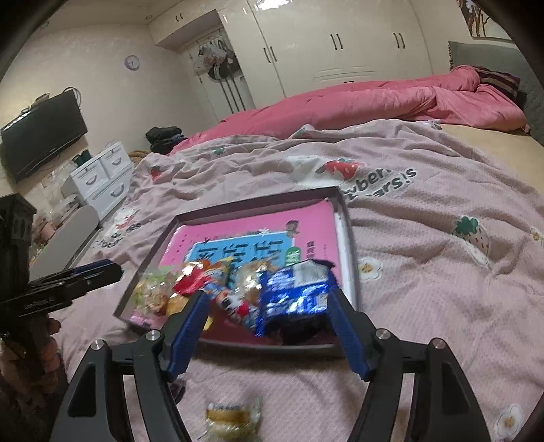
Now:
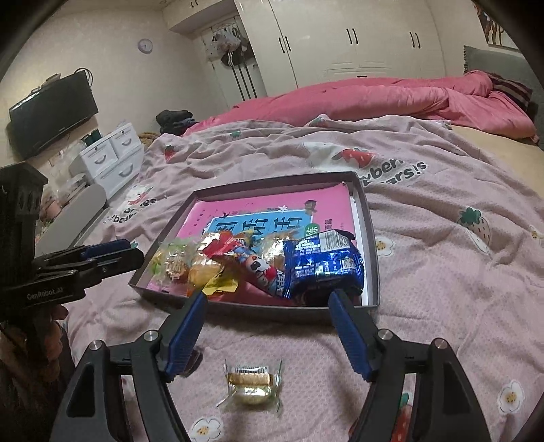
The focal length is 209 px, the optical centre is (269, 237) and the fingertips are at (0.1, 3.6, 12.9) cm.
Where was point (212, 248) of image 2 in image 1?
[184, 284]
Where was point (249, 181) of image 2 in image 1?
[230, 203]
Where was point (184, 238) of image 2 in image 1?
[165, 266]
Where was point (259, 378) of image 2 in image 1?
[236, 415]
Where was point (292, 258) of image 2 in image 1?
[265, 294]
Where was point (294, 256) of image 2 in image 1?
[266, 292]
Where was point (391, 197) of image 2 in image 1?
[378, 210]
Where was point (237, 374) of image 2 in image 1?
[214, 411]
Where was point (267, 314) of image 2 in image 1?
[244, 350]
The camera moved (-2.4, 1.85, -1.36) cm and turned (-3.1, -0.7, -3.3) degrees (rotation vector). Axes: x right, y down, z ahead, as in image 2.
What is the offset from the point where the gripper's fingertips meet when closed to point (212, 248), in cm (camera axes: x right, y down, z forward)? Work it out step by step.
In image 1: (184, 284)
Lens distortion: too large to triangulate
Depth ≈ 18.7 cm
Right of the camera = (x − centre x) × depth ÷ focal length = (212 − 269) × 18.7 ÷ 209 = -5.1 cm
Down from the camera = (y − centre y) × depth ÷ focal length = (248 − 237) × 18.7 ÷ 209 = 1.0 cm
From the fingertips = (right, down, depth) − fingertips = (-5.1, 1.0, 18.7) − (0.1, 3.6, 12.9) = (-5.2, -2.6, 5.8) cm
Between the fingers? no
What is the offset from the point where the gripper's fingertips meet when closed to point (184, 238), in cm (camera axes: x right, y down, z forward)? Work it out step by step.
In image 1: (165, 266)
Lens distortion: too large to triangulate
Depth ≈ 31.2 cm
Right of the camera ≈ -13.5 cm
Down from the camera ≈ 0.1 cm
From the fingertips = (right, down, depth) − fingertips = (-13.5, 0.1, 31.2) − (0.1, 3.6, 12.9) = (-13.6, -3.5, 18.3) cm
Between the fingers? no
